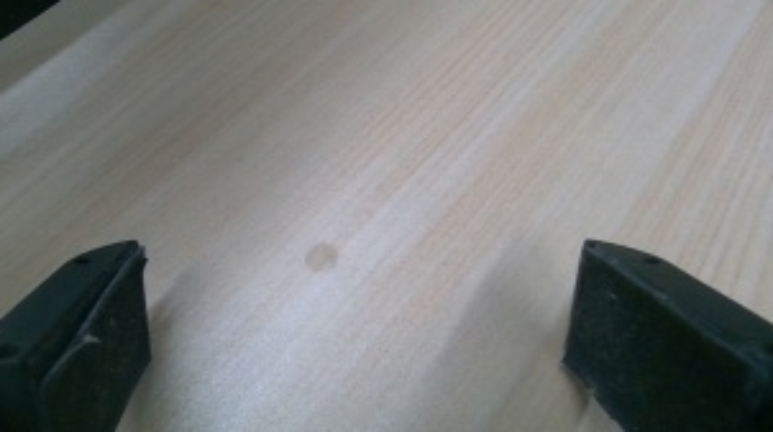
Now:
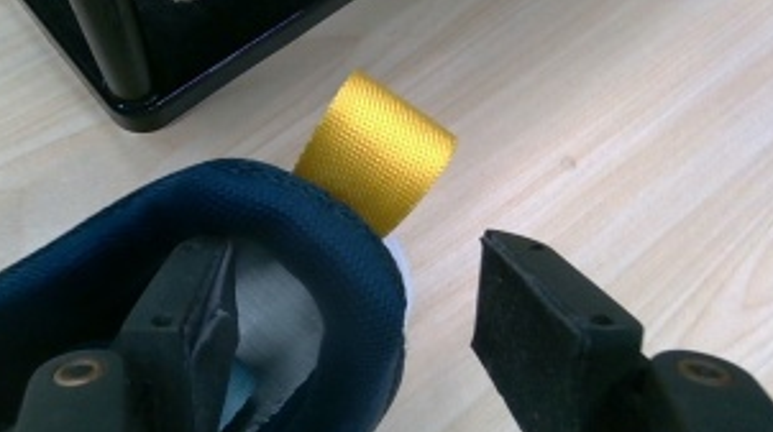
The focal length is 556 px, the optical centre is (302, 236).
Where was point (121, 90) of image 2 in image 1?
out of view
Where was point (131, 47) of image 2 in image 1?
out of view
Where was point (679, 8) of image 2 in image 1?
out of view
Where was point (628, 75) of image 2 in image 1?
[409, 88]
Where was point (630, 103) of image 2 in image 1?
[422, 128]
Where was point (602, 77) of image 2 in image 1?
[365, 101]
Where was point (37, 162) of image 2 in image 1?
out of view
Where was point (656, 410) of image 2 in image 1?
on the gripper
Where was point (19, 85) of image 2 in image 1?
out of view
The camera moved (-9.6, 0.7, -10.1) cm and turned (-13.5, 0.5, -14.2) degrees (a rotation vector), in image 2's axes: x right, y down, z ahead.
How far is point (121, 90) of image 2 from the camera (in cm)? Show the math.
Match in image 1: out of view, so can't triangulate
Depth by eye ≈ 17.8 cm
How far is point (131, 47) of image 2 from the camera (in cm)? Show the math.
Match in image 1: out of view, so can't triangulate
Depth by eye ≈ 15.9 cm
